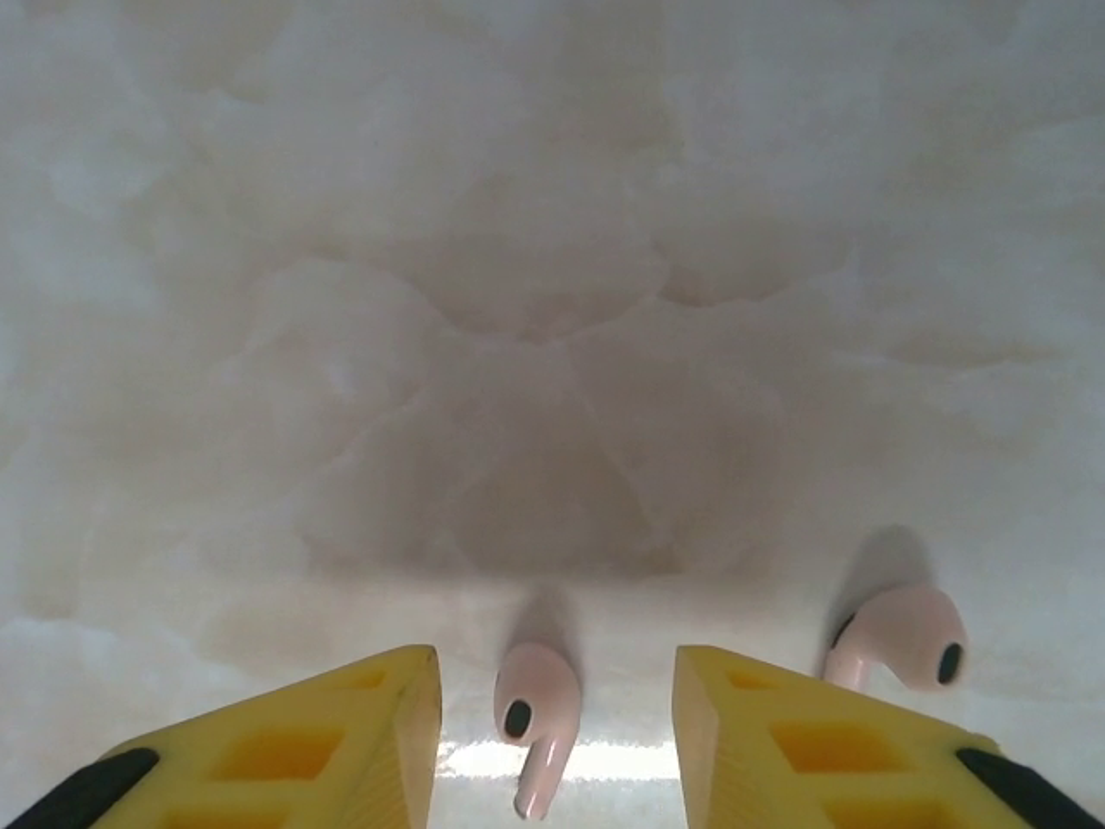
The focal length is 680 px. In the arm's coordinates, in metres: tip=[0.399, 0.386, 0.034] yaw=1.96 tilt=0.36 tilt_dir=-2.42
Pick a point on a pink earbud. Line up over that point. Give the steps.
Pink earbud: at (539, 698)
Where the gripper would land: (571, 615)
Error right in the picture ≈ -0.004 m
Error up in the picture ≈ -0.008 m
Picture right, in the arm's axes = (cos(yaw), sin(yaw)) = (cos(1.96), sin(1.96)) = (-0.379, 0.925)
Picture up, in the arm's axes = (-sin(yaw), cos(yaw)) = (-0.925, -0.379)
Move = error right · picture right + error up · picture up = -0.004 · (-0.379, 0.925) + (-0.008) · (-0.925, -0.379) = (0.009, -0.001) m
Goal = tip + move = (0.399, 0.386) + (0.009, -0.001) = (0.408, 0.385) m
Distance to move = √(0.009² + (-0.001)²) = 0.009 m
Lined up to begin with (within 0.02 m)? 0.009 < 0.02, so yes
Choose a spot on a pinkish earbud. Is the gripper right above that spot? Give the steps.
Pinkish earbud: at (907, 629)
Where the gripper would land: (571, 615)
Error right in the picture ≈ 0.050 m
Error up in the picture ≈ 0.003 m
Picture right, in the arm's axes = (cos(yaw), sin(yaw)) = (cos(1.96), sin(1.96)) = (-0.379, 0.925)
Picture up, in the arm's axes = (-sin(yaw), cos(yaw)) = (-0.925, -0.379)
Move = error right · picture right + error up · picture up = 0.050 · (-0.379, 0.925) + 0.003 · (-0.925, -0.379) = (-0.022, 0.045) m
Goal = tip + move = (0.399, 0.386) + (-0.022, 0.045) = (0.377, 0.431) m
Distance to move = √((-0.022)² + 0.045²) = 0.050 m
Lined up (within 0.02 m)? 0.050 ≥ 0.02, so no
